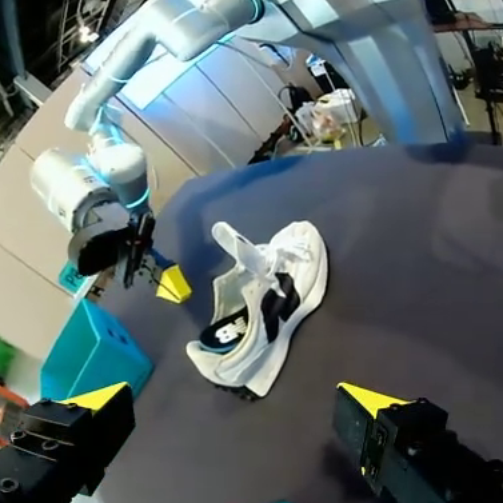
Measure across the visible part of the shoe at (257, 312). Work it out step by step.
True size ≈ 22.3 cm
Edges: (240, 392), (273, 237)
Size in pixels = √((273 - 240)² + (392 - 237)²) = 158 px
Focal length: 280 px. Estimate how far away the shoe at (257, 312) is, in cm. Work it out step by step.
Depth = focal length × true size / size in pixels = 280 × 22.3 / 158 = 39.5 cm
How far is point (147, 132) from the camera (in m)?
2.029
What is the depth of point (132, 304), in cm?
83.8
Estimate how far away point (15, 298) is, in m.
2.023
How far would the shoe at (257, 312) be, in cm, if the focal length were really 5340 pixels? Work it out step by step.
Depth = focal length × true size / size in pixels = 5340 × 22.3 / 158 = 753.7 cm
